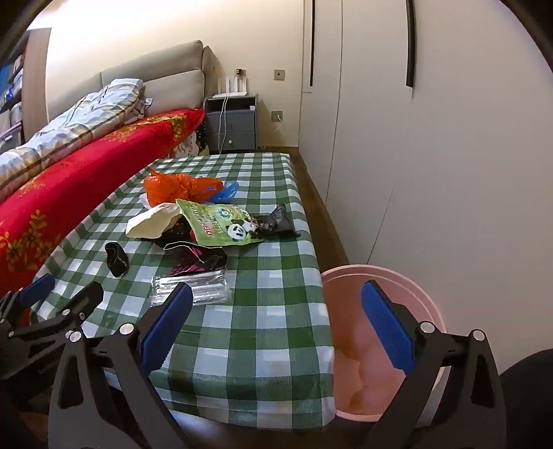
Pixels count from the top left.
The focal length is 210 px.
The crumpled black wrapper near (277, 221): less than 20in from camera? Yes
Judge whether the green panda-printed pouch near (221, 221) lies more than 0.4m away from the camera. No
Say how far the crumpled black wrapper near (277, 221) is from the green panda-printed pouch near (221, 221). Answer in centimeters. The Euclidean distance from the crumpled black wrapper near (277, 221) to the green panda-printed pouch near (221, 221) measures 8.7cm.
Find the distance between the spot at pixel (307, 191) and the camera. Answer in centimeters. From the lens, the spot at pixel (307, 191) is about 117.5cm away.
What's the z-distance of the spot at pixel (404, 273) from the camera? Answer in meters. The spot at pixel (404, 273) appears at a camera distance of 0.361m.
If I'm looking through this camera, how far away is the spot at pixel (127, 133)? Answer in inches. From where the picture was taken, the spot at pixel (127, 133) is about 24.8in away.
